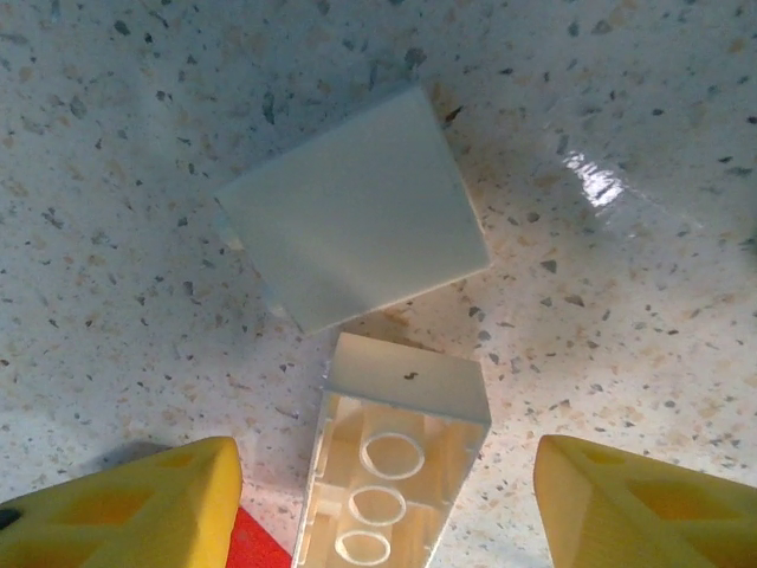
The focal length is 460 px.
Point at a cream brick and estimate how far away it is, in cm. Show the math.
Pixel: (402, 381)
Opposite edges: (315, 448), (467, 476)
Apparent size = √((467 - 315)² + (476 - 448)²) = 155 px
Actual size ≈ 3.1 cm
Depth = focal length · actual size / apparent size = 460 · 3.1 / 155 = 9.2 cm
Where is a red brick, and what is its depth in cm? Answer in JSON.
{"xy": [257, 548], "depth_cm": 13.8}
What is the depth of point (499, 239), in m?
0.093
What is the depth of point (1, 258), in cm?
10.3
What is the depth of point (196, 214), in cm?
9.5
